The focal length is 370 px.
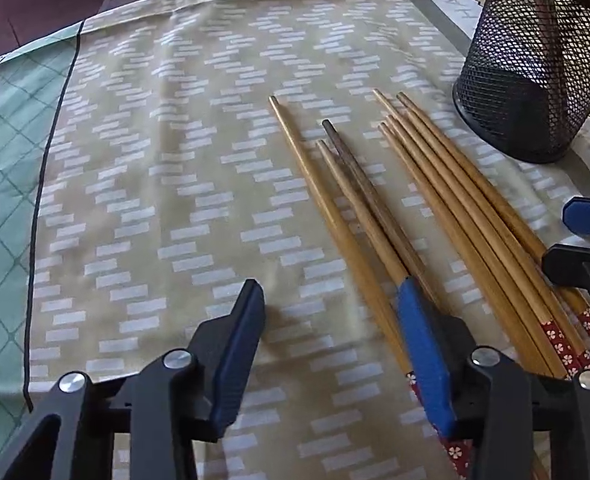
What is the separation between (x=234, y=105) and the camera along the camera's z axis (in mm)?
181

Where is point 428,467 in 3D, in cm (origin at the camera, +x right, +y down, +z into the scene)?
(4.1, 7.7, 10.1)

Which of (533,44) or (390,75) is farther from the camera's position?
(390,75)

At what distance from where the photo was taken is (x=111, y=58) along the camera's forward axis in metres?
0.206

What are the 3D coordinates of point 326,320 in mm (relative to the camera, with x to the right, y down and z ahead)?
(11, 28, 128)

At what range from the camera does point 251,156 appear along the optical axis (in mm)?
164

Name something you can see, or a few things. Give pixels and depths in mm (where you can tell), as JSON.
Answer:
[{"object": "black mesh cup", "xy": [545, 57]}, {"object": "patterned tablecloth", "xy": [159, 166], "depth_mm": 160}]

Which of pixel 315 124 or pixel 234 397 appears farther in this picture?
pixel 315 124

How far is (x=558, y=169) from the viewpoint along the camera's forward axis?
0.162 m

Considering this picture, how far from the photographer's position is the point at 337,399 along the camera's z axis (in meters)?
0.114

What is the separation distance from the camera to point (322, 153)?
16.5cm

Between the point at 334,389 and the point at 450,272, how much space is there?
0.063 meters

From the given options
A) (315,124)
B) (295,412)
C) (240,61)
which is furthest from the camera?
(240,61)

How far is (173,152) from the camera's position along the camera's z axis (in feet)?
0.539

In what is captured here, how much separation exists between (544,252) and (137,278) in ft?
0.552

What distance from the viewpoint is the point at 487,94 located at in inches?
6.24

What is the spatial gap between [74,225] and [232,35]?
0.158m

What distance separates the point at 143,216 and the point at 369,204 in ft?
0.313
